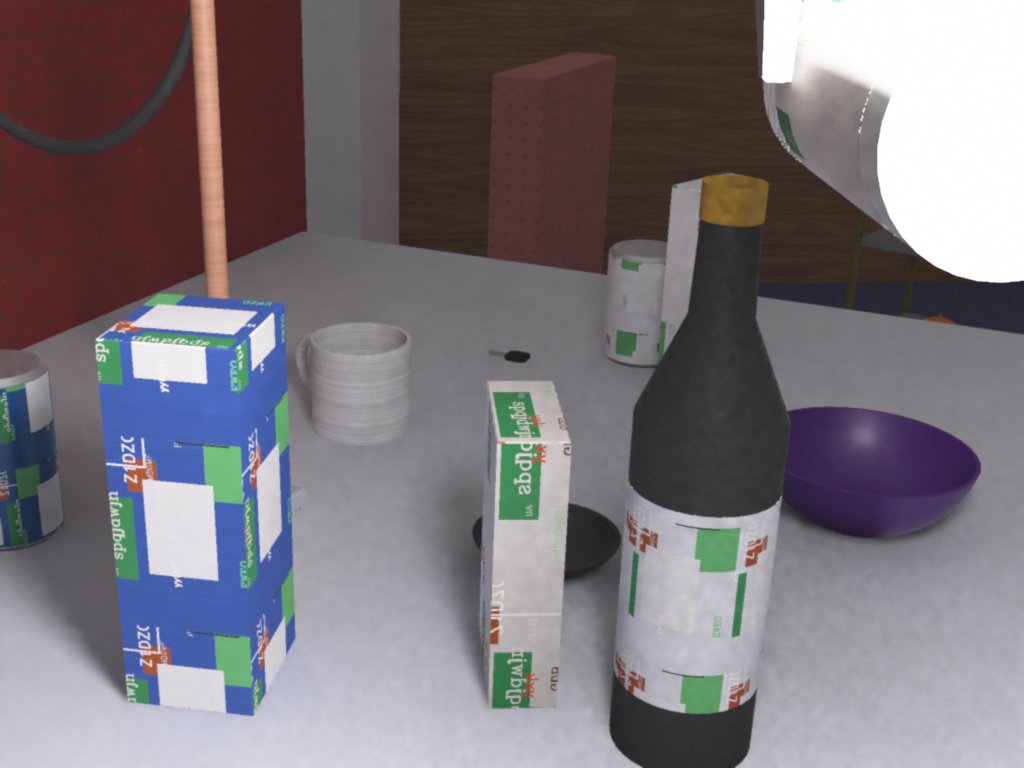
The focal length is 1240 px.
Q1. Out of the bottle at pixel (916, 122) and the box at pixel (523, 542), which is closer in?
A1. the bottle

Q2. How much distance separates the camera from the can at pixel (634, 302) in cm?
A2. Maybe 117.3 cm.

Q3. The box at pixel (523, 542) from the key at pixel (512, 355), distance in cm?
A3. Around 57.0 cm, point to point.

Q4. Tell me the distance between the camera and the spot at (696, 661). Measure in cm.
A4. It's roughly 61.1 cm from the lens.

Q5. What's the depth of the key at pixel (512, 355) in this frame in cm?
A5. Its depth is about 120.8 cm.

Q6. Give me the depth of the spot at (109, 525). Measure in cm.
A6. About 86.6 cm.

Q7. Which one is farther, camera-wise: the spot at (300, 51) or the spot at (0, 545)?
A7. Farther: the spot at (300, 51)

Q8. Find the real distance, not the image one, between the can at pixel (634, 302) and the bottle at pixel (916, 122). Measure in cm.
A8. Just about 89.8 cm.

